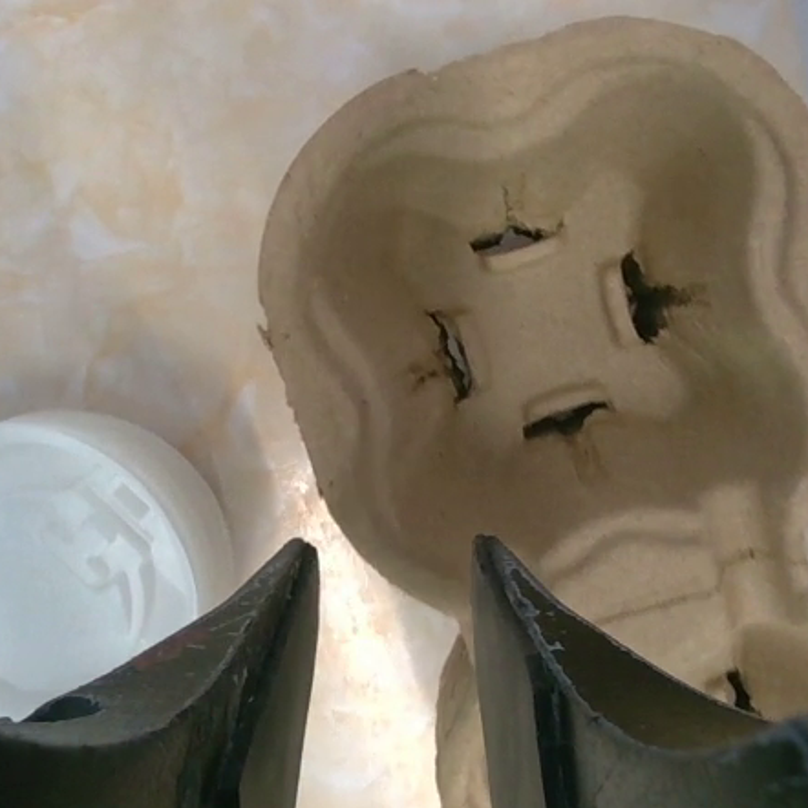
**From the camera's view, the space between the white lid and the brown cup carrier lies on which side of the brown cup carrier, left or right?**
Left.

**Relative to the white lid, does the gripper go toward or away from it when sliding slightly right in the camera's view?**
Away from.

